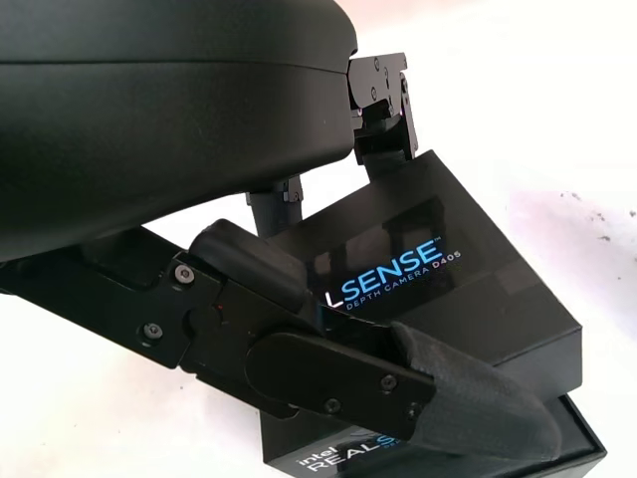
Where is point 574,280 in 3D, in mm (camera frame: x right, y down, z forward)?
(124, 22, 186)

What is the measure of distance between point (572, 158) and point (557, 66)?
88 millimetres

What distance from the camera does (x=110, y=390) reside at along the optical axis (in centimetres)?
20.3

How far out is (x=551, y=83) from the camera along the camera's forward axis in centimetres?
26.2

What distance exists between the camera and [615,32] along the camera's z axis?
27.5 centimetres

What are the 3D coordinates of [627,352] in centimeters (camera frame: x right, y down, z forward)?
(13.3, 5.0, 16.6)

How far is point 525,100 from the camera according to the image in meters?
0.258

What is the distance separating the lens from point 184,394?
19.4 cm

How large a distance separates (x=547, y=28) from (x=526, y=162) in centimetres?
13.9

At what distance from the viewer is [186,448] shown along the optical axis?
0.590 feet

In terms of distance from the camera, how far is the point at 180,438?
0.183m

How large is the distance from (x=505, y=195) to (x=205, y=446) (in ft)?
0.667

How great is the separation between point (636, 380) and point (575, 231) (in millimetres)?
74

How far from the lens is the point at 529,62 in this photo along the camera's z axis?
27.7 cm

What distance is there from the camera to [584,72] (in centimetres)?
26.1

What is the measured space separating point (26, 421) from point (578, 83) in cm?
38.7

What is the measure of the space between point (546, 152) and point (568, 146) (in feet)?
0.043

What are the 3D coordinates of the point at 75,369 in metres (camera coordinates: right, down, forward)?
(-0.135, 0.075, 0.215)
